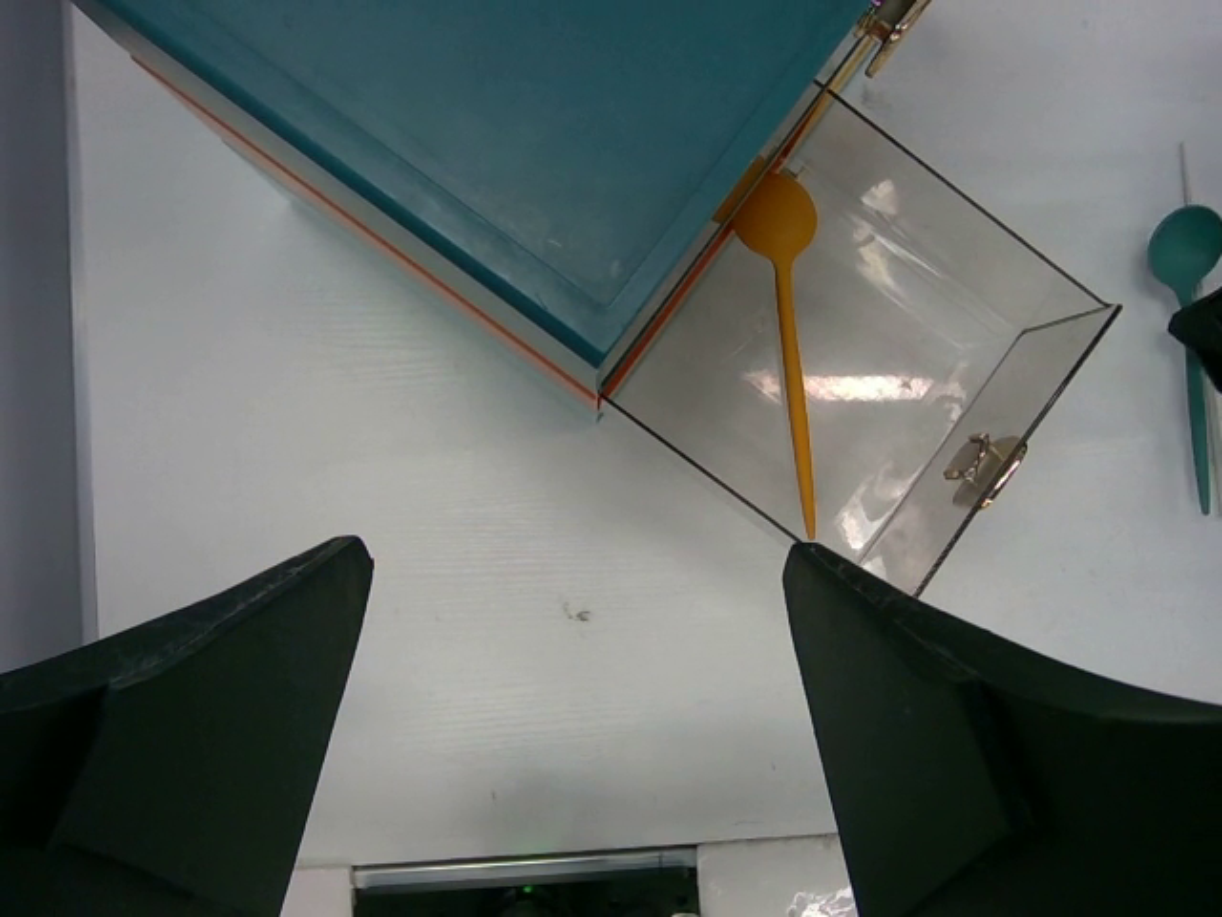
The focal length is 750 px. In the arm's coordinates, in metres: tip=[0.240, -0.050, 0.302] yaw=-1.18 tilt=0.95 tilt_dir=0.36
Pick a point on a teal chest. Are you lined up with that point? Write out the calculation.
Teal chest: pixel (516, 134)
Where the gripper would land if lowered straight down: (576, 531)
Gap right in the picture: about -0.017 m
Gap up in the picture: about 0.115 m
Picture right, in the arm's axes = (cos(yaw), sin(yaw)) = (cos(-1.18), sin(-1.18)) = (0.381, -0.925)
Picture up, in the arm's axes = (-sin(yaw), cos(yaw)) = (0.925, 0.381)
Move = gap right * picture right + gap up * picture up = -0.017 * (0.381, -0.925) + 0.115 * (0.925, 0.381) = (0.100, 0.060) m
New position = tip + move = (0.240, -0.050) + (0.100, 0.060) = (0.340, 0.010) m
Length of the move = sqrt(0.100^2 + 0.060^2) = 0.117 m
Lined up (within 0.02 m)? 0.117 >= 0.02, so no
